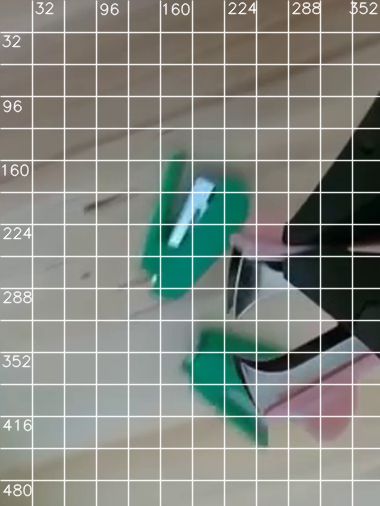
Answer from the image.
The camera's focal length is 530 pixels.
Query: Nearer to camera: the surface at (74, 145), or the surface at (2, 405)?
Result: The surface at (74, 145)
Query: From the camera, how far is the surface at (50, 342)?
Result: 178 mm
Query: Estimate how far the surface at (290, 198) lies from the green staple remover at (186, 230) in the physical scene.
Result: 33 mm
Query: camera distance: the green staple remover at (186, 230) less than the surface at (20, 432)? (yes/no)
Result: Yes
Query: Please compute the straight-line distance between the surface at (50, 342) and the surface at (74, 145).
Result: 65 mm
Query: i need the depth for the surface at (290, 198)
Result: 158 mm
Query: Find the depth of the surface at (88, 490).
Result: 195 mm
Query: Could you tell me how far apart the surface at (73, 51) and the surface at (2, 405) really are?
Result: 119 mm
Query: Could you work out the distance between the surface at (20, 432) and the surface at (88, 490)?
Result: 34 mm
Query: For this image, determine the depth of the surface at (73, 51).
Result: 152 mm
